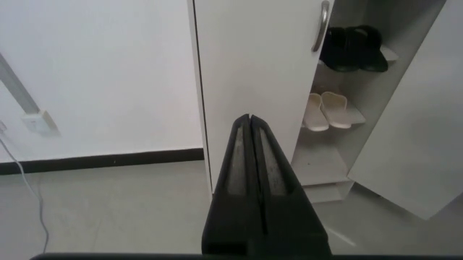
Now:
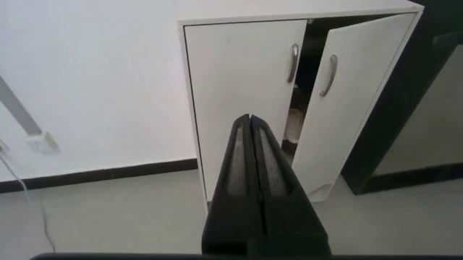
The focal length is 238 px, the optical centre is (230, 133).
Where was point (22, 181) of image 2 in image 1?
[20, 163]
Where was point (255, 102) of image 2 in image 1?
[273, 76]
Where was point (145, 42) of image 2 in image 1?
[151, 12]
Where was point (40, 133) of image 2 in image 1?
[37, 111]
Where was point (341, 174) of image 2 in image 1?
hidden
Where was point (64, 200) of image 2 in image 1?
[62, 186]
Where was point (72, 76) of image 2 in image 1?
[72, 49]
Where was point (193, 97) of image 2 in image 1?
[201, 65]
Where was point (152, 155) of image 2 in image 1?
[156, 142]
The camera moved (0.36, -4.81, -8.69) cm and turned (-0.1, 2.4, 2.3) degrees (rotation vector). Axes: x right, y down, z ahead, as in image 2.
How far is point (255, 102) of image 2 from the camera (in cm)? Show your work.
Match in image 1: (273, 76)
Lens distortion: small
With the camera's turn undone = (273, 76) rotated by (0.1, -2.4, -2.3) degrees = (260, 74)
Shift in y = 74 - 102 = -28 px
Pixels from centre = 74 - 133 = -59 px
Depth = (focal length * move down - pixels from centre * move ahead) / shift = (238 * (-4.81) - (-59) * (-8.69)) / (-28) = (-1144.78 - 512.71) / (-28) = -1657.49 / (-28) = 59.2 cm
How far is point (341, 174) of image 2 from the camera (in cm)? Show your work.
Match in image 1: hidden, so can't triangulate
Depth ≈ 115.2 cm
